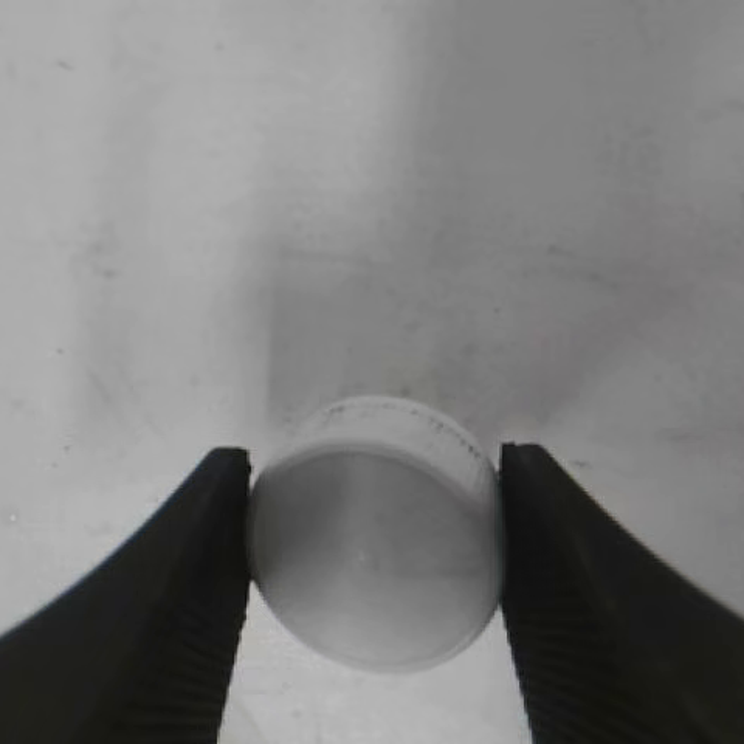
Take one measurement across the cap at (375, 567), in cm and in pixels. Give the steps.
Real size: about 4.2 cm
Opposite edges: (375, 396), (375, 671)
Size in the image = 671 - 396 = 275 px
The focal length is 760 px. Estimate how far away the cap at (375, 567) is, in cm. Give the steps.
Distance = focal length * real size / size in the image = 760 * 4.2 / 275 = 11.6 cm
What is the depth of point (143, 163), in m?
0.136
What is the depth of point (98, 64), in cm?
13.3
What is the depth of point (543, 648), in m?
0.096
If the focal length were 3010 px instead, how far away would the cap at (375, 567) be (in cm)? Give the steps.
Distance = focal length * real size / size in the image = 3010 * 4.2 / 275 = 46.0 cm
